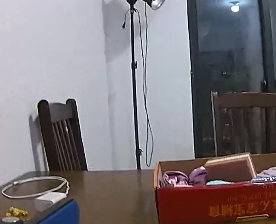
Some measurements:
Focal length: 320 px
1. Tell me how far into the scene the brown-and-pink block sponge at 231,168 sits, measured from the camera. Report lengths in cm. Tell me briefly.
The camera is 63.9 cm from the brown-and-pink block sponge at 231,168.
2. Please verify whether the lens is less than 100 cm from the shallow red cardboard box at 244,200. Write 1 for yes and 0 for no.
1
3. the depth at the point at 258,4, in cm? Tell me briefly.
Roughly 226.8 cm.
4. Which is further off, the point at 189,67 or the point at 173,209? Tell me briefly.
The point at 189,67, it's more distant.
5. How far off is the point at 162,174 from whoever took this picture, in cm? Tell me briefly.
Estimated at 72.9 cm.
